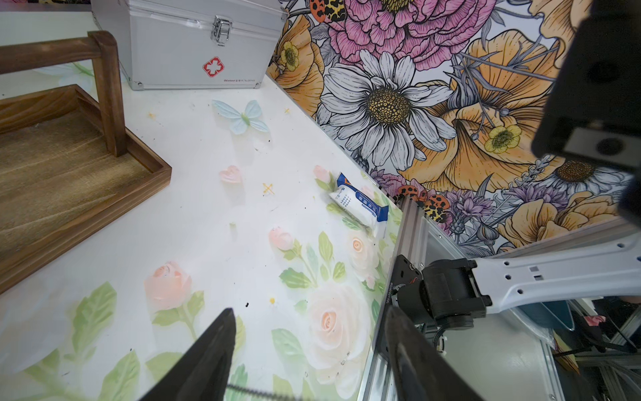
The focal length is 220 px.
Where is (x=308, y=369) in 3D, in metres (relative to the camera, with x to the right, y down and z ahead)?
(-0.007, 0.215, 0.294)

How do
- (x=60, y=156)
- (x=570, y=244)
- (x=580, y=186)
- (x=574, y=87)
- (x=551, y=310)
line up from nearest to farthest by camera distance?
(x=574, y=87)
(x=60, y=156)
(x=580, y=186)
(x=570, y=244)
(x=551, y=310)

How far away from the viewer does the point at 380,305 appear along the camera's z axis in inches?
16.13

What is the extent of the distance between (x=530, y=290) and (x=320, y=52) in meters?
0.589

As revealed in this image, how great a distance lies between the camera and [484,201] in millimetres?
568

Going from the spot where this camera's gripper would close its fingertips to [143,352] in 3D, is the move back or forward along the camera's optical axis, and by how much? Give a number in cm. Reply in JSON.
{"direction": "forward", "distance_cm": 12.8}

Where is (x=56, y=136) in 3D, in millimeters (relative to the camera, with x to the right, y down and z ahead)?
(-310, -64, 270)

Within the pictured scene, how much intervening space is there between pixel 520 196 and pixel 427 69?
35.3 centimetres

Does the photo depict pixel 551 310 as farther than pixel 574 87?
Yes

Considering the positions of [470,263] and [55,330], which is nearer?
[55,330]

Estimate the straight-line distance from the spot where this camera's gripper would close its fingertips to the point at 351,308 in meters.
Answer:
0.311

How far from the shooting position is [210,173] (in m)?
0.358

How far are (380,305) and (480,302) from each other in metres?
0.161

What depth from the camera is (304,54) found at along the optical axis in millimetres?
587

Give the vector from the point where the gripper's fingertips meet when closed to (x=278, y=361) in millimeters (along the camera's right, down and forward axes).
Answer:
(-44, 145, 186)

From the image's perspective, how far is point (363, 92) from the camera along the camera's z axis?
22.38 inches

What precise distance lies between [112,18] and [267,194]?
12.98 inches

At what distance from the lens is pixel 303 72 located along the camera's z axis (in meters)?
0.612

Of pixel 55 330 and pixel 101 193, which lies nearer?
pixel 55 330

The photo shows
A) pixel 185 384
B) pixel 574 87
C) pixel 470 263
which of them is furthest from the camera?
pixel 470 263

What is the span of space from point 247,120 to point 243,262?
10.78 inches

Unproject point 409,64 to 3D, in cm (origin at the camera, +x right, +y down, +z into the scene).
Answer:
(21.2, -26.6, 49.6)

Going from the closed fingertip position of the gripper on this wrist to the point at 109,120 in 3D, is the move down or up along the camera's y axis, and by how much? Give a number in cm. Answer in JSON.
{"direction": "up", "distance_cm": 12.8}

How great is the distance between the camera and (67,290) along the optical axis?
218 mm

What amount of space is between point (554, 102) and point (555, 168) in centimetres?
55.4

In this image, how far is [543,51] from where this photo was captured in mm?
398

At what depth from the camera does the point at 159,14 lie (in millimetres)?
299
